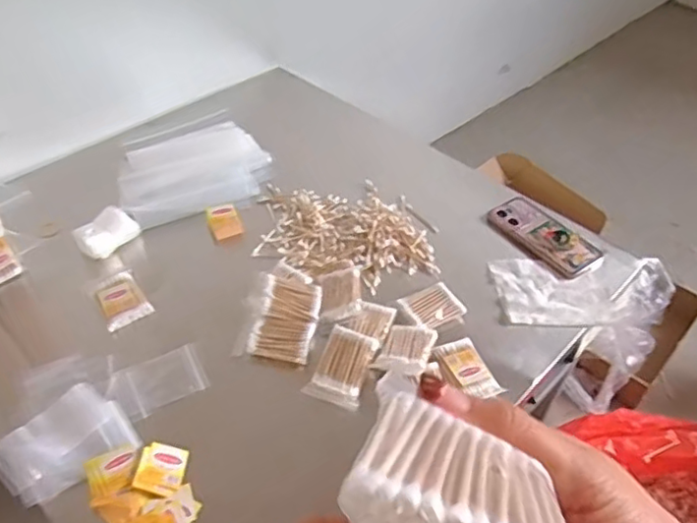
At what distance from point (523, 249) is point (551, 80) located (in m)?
1.486

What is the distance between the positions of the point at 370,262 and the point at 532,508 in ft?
2.243

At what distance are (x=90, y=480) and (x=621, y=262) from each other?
0.739m

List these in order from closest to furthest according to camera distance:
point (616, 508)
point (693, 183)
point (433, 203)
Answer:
point (616, 508)
point (433, 203)
point (693, 183)

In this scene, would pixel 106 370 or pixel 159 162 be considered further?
pixel 159 162

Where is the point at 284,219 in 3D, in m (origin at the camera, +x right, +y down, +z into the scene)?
(-0.094, -0.061, 0.897)

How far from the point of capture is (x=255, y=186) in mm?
941

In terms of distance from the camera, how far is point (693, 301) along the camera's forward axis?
1312mm

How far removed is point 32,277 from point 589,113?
180.5cm

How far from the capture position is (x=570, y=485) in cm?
19.6

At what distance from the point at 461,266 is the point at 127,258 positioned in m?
0.470

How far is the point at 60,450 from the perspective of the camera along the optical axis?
618 millimetres

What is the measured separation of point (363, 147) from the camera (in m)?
1.082

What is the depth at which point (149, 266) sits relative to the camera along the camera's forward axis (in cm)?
85.9

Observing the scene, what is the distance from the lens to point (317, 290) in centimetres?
78.1

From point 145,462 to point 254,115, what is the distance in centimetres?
68.8

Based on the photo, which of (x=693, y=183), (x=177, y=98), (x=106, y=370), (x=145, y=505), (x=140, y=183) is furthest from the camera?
(x=693, y=183)

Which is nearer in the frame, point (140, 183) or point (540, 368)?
point (540, 368)

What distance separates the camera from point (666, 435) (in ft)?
3.499

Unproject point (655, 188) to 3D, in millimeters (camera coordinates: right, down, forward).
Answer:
(881, -211, 1808)

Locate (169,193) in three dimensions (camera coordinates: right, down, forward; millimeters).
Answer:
(-263, -100, 893)

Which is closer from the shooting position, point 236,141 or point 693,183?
point 236,141

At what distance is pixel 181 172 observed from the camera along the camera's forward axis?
92.8 centimetres
